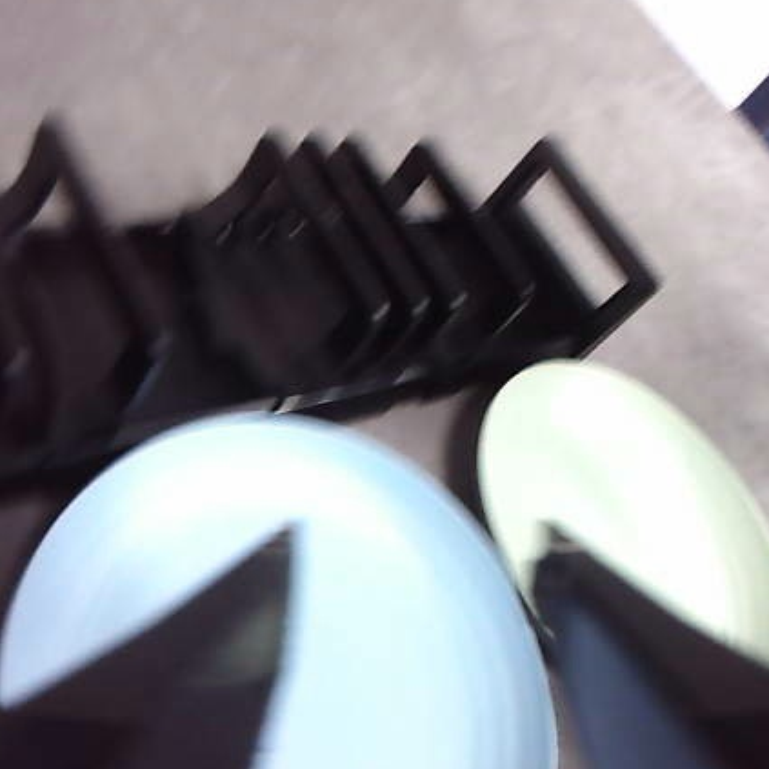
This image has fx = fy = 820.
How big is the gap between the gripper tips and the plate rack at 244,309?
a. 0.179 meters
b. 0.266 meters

b

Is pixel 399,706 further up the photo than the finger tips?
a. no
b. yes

a

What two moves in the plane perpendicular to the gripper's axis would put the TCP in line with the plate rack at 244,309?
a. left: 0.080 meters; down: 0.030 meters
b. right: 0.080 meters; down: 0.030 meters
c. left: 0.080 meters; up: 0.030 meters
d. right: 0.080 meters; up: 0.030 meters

a

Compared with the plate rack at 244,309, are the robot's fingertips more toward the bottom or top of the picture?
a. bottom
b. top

a

